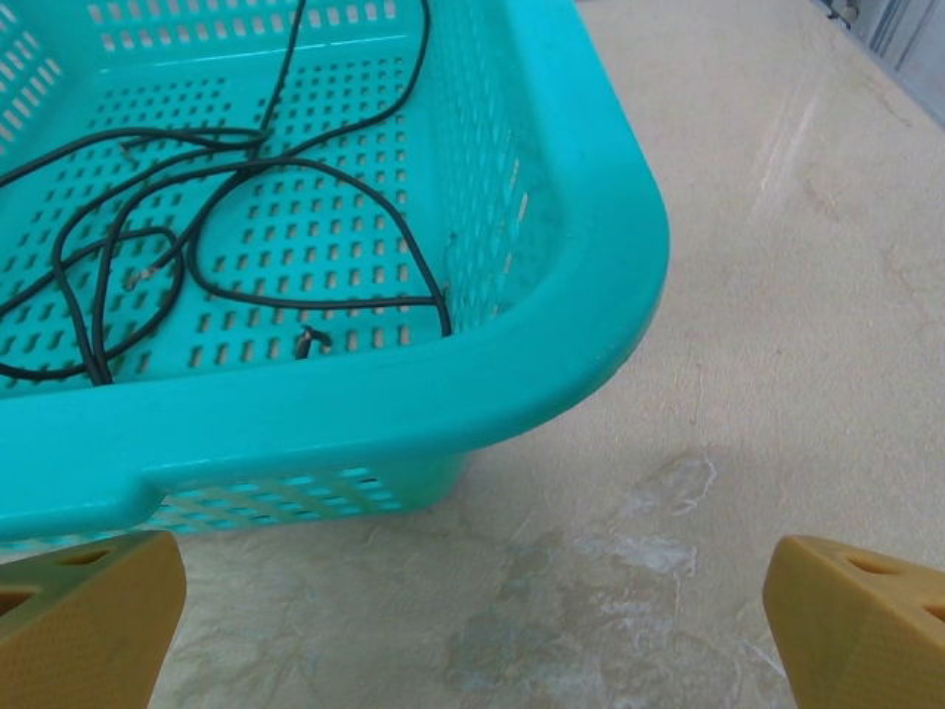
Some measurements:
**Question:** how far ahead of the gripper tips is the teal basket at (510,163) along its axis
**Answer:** I'd say 5 cm.

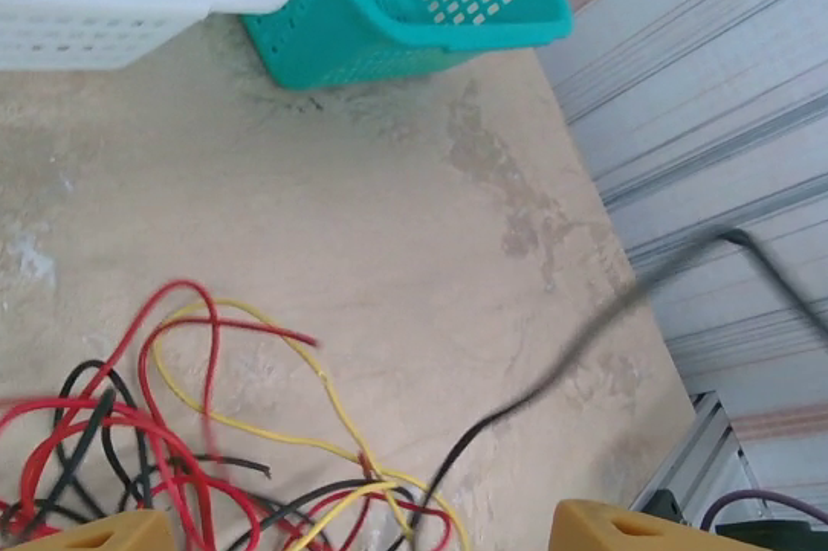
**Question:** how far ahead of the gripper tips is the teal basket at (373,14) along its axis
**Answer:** I'd say 25 cm.

